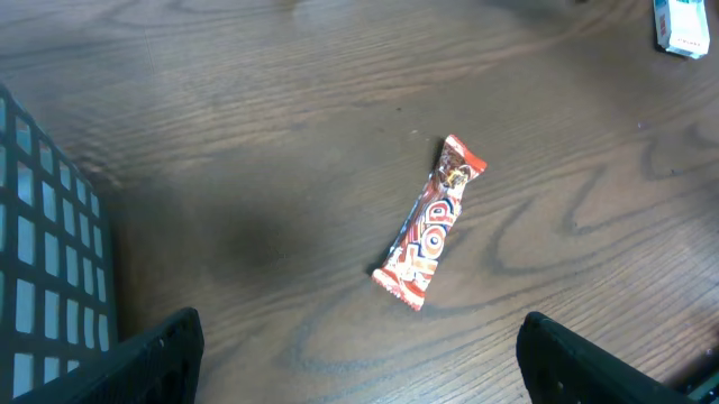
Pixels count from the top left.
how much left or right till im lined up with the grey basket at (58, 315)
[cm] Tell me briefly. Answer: 17.0 centimeters left, roughly.
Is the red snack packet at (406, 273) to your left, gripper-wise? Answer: no
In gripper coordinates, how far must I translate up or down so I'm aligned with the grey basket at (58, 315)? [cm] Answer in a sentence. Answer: It's 7.4 centimeters down.
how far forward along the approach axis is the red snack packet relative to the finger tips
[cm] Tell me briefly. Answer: 20.6 centimeters more.
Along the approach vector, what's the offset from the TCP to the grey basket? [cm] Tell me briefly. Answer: About 8.3 centimeters, forward only.
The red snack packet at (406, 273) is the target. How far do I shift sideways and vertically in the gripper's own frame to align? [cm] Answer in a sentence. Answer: Go 4.1 centimeters right and 13.7 centimeters down.
